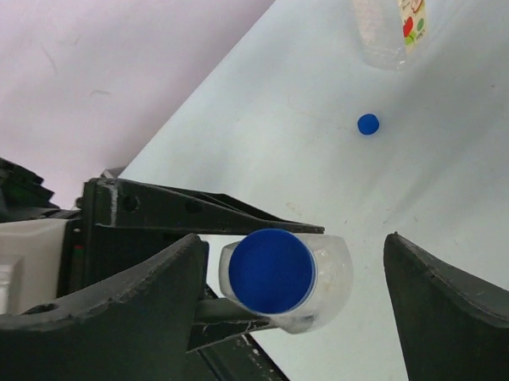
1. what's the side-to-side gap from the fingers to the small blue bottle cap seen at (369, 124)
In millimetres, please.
right by 110
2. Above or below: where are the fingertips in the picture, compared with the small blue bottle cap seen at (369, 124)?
below
